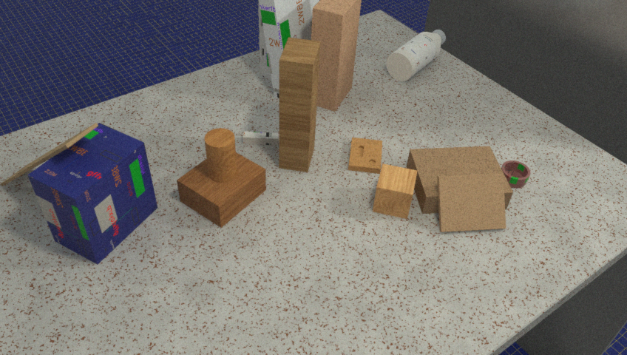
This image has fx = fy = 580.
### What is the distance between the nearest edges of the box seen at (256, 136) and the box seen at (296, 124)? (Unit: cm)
1.2 centimetres

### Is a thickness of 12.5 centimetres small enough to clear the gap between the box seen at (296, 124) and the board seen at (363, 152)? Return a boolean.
false

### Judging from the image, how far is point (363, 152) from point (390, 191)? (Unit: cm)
12.8 centimetres

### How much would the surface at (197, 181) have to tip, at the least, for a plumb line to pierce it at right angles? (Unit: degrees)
0°

